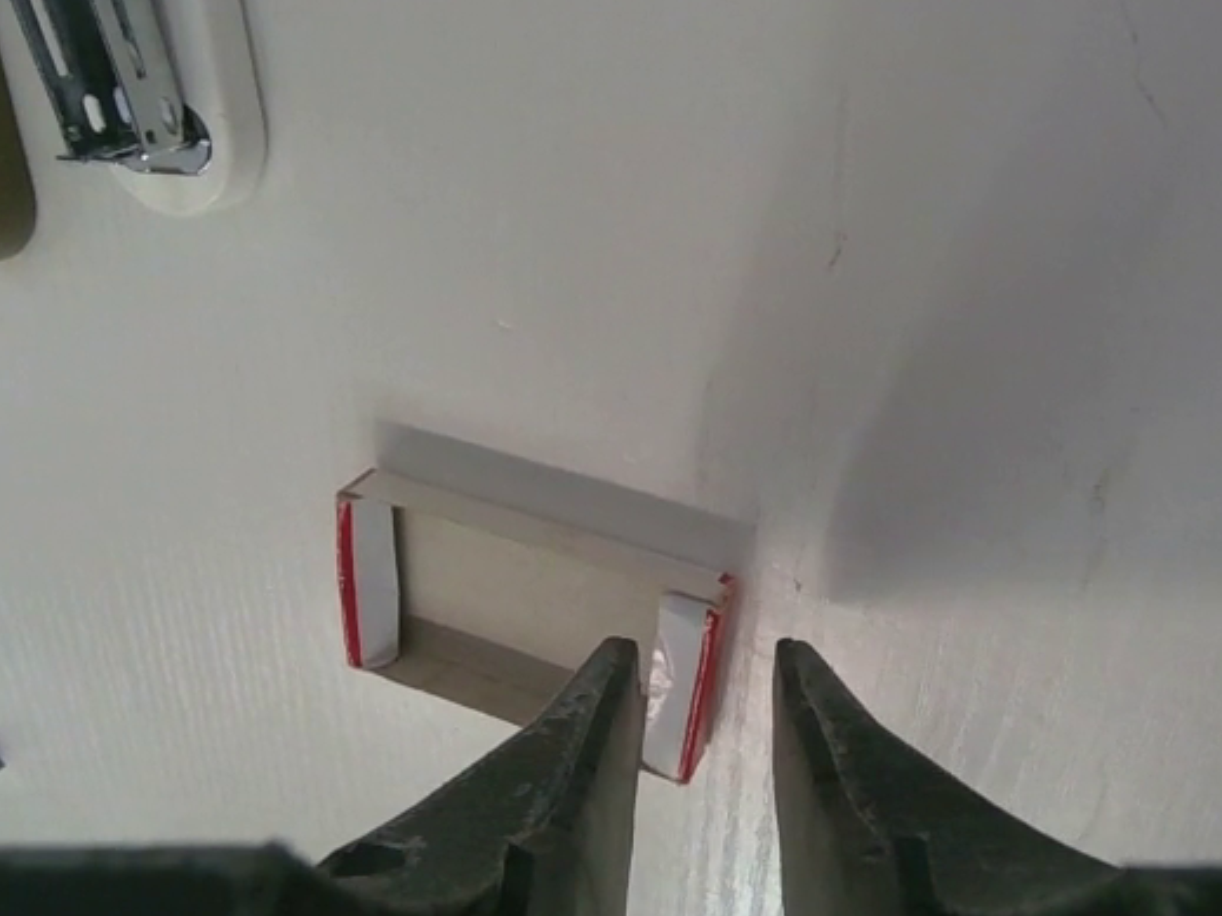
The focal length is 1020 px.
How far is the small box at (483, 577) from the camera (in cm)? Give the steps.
Physical size ≈ 6.9 cm
Endpoints: (337, 529), (719, 656)
Size in pixels = √((719 − 337)² + (656 − 529)²) = 403 px
Depth = focal length × physical size / size in pixels = 1020 × 6.9 / 403 = 17.5 cm
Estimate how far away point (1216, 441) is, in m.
0.128
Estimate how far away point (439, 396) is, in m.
0.164
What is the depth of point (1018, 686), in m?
0.153
